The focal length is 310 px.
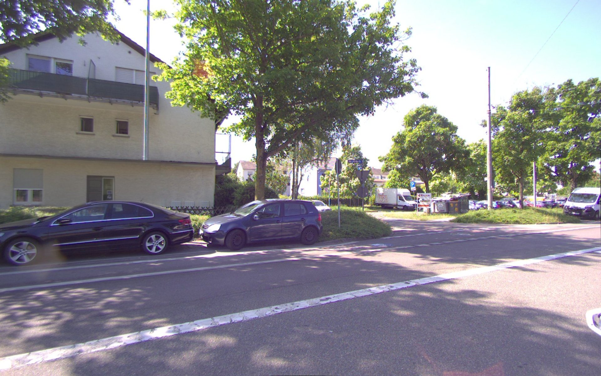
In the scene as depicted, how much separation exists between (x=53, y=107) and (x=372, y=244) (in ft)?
55.1

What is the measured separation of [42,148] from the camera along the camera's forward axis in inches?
602

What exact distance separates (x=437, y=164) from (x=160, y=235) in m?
27.8

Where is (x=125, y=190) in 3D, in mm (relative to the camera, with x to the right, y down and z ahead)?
(-9590, 27, 16616)

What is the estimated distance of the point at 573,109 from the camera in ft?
91.3

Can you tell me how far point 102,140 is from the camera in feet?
53.3

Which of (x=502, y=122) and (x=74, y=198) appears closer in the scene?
(x=74, y=198)

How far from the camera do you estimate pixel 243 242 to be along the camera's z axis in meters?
10.0

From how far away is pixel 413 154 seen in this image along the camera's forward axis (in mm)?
27717

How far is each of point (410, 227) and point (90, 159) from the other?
16.7 meters

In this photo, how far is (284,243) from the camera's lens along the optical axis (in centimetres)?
1026

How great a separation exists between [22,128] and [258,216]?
13887 mm

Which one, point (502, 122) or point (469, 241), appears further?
point (502, 122)

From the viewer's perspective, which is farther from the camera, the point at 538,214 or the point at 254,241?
the point at 538,214

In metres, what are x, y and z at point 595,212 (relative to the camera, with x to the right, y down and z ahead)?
(23.23, 1.68, 24.49)

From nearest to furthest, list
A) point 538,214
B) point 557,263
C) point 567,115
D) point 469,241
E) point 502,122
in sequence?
point 557,263 → point 469,241 → point 538,214 → point 502,122 → point 567,115

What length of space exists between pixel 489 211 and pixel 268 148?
1652cm

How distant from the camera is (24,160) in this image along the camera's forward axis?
49.3 ft

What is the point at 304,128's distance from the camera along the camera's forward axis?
477 inches

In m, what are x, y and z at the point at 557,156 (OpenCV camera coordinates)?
(23.31, -3.01, 28.24)

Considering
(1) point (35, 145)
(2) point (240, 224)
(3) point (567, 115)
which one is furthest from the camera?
(3) point (567, 115)

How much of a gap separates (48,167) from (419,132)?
81.2ft

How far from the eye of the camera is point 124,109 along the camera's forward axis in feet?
54.7
